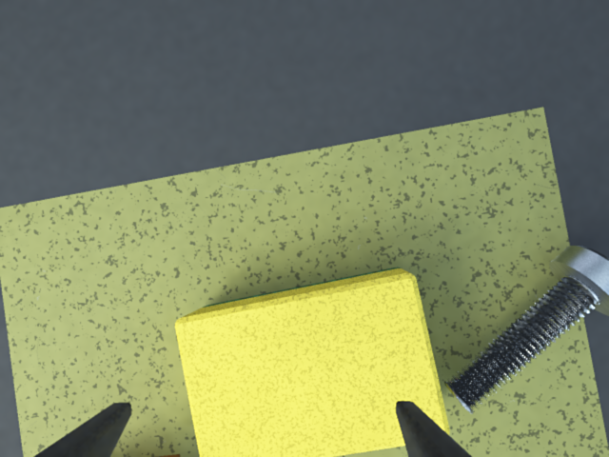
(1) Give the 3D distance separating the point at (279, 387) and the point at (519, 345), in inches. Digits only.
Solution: 4
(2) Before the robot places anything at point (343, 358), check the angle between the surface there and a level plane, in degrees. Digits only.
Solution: 0
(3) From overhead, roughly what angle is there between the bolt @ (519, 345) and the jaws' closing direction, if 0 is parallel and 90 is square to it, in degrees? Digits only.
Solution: 43
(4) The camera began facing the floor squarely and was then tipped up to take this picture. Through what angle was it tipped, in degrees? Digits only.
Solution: 6
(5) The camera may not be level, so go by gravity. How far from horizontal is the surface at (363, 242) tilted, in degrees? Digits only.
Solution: 0
